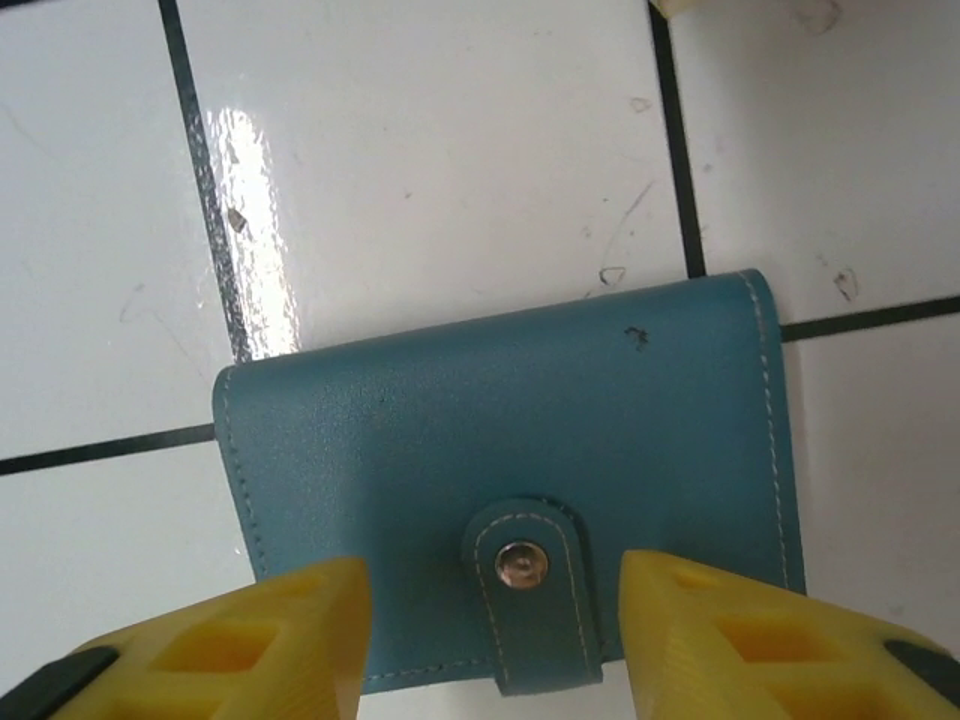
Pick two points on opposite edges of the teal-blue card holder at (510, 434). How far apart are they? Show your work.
Physical size ≈ 10.7 cm
Opposite edges: (249, 553), (791, 454)
Apparent size = sqrt((791 - 249)^2 + (553 - 454)^2) = 551 px
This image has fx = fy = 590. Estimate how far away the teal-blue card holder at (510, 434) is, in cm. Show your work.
Depth = focal length * physical size / apparent size = 590 * 10.7 / 551 = 11.5 cm
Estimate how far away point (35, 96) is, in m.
0.129
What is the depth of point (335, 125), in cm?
12.5
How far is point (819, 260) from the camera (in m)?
0.122
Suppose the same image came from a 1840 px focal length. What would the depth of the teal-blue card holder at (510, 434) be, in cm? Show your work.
Depth = focal length * physical size / apparent size = 1840 * 10.7 / 551 = 35.7 cm
